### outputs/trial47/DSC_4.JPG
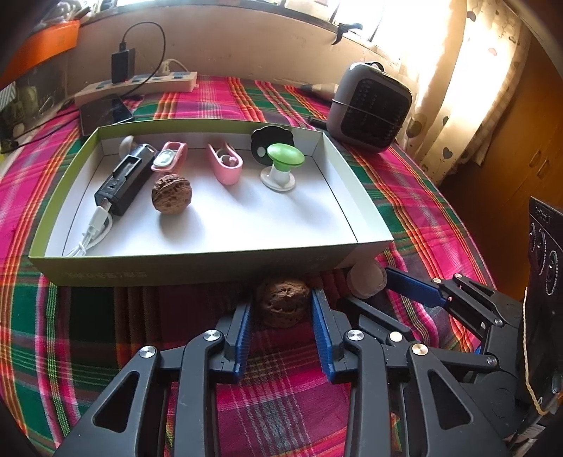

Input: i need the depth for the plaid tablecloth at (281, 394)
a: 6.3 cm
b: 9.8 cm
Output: b: 9.8 cm
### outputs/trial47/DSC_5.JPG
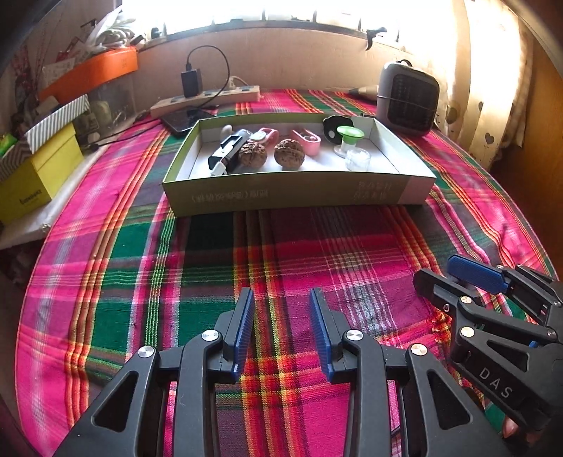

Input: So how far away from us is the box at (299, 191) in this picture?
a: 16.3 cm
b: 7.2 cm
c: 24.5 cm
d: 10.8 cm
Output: a: 16.3 cm
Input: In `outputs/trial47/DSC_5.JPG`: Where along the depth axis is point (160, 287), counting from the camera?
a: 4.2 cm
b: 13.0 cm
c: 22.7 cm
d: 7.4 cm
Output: b: 13.0 cm
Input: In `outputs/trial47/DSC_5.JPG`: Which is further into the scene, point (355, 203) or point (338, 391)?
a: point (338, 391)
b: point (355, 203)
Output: b: point (355, 203)
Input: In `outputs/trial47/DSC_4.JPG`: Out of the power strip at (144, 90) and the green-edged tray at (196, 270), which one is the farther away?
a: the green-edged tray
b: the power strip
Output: b: the power strip
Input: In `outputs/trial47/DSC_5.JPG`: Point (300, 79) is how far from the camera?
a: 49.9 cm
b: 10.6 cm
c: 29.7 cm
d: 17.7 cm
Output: a: 49.9 cm
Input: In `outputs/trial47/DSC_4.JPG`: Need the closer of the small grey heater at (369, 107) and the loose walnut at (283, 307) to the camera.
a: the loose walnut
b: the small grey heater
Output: a: the loose walnut
